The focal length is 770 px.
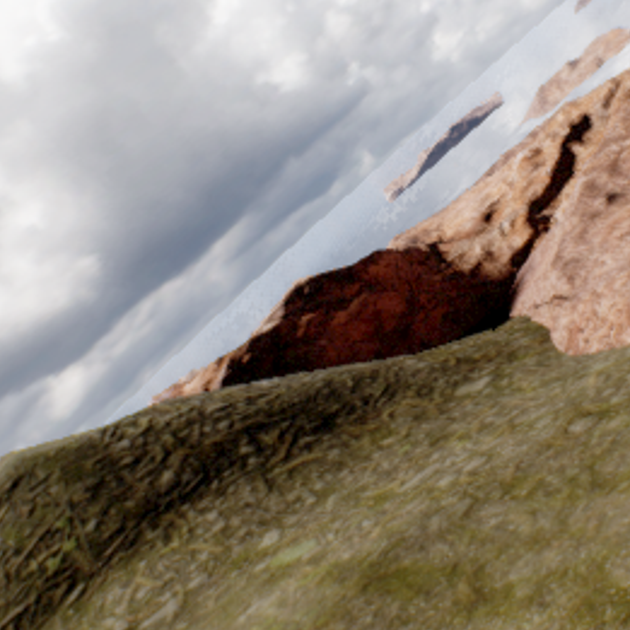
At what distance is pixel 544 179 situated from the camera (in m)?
56.6

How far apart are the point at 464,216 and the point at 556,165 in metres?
10.3

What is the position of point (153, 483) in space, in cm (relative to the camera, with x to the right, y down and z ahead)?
(-519, 539, 2829)

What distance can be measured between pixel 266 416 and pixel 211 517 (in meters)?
5.17

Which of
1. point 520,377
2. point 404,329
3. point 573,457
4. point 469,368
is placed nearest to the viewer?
point 573,457

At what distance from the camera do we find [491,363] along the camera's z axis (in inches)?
1174

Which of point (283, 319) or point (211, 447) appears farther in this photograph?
point (283, 319)

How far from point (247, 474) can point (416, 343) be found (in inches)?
817

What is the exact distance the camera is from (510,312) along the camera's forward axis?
143ft

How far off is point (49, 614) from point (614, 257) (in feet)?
72.2

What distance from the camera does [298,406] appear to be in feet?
99.3

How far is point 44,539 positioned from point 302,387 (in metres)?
10.4

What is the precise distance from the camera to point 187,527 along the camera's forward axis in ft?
84.2

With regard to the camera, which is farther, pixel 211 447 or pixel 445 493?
pixel 211 447

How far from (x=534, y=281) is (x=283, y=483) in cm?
2263

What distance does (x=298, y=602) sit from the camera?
1673 cm

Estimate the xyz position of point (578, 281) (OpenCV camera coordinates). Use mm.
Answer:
(10720, -1438, 30256)

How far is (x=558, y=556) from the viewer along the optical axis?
40.5ft

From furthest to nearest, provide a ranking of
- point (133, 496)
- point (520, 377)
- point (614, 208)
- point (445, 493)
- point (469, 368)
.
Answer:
point (614, 208), point (469, 368), point (133, 496), point (520, 377), point (445, 493)

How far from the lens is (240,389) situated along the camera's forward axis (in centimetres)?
3425

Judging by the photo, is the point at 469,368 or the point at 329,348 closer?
the point at 469,368

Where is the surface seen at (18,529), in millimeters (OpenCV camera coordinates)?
(-9625, 6822, 28940)

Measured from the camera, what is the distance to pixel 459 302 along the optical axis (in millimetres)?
47632
